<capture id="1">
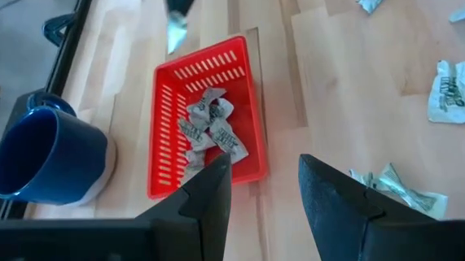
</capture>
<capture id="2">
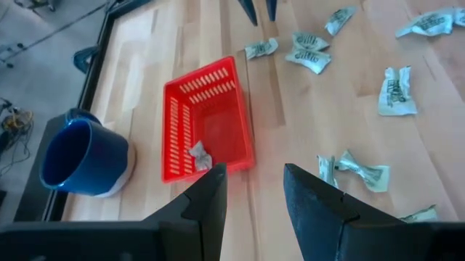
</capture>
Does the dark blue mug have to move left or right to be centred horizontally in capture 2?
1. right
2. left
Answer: 1.
